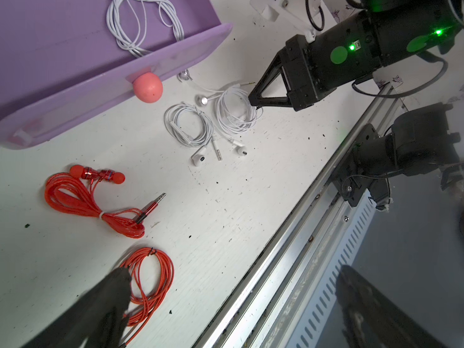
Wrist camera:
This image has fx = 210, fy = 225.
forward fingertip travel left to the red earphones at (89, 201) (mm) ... 101
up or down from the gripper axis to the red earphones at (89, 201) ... down
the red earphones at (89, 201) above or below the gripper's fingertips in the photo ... above
